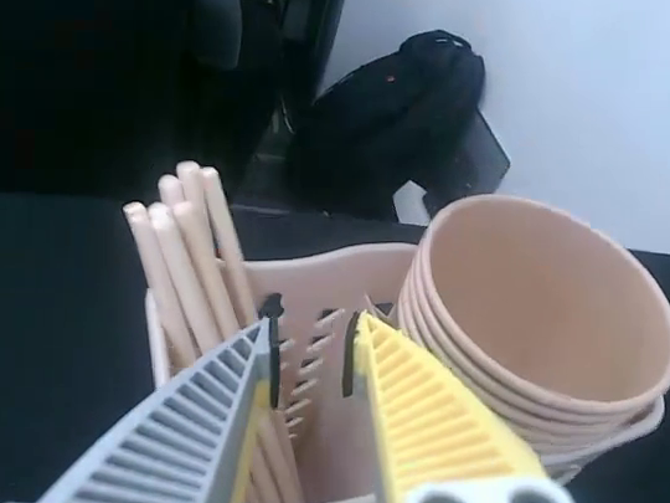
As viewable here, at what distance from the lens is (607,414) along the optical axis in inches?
6.36

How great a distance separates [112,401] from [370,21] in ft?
4.171

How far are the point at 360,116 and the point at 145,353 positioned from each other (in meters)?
0.929

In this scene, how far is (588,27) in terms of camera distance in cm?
81.7

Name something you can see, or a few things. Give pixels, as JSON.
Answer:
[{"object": "basket", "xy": [328, 266]}, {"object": "paper cups", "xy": [539, 309]}]

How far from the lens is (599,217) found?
0.820 metres

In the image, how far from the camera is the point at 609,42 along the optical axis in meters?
0.784

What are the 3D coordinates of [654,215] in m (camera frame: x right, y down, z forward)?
(0.416, -0.047, 0.735)

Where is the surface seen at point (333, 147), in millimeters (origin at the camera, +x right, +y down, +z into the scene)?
(-4, -226, 1220)

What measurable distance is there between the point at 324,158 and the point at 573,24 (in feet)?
1.870

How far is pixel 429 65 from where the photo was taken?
1.106 m

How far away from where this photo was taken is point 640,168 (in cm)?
75.1

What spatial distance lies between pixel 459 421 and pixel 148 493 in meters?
0.049

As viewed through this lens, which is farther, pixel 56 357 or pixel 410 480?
pixel 56 357

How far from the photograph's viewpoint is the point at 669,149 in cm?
70.9

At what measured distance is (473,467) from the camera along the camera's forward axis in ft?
0.280

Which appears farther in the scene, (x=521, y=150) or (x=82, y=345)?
(x=521, y=150)

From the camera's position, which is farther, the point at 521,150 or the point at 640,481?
the point at 521,150
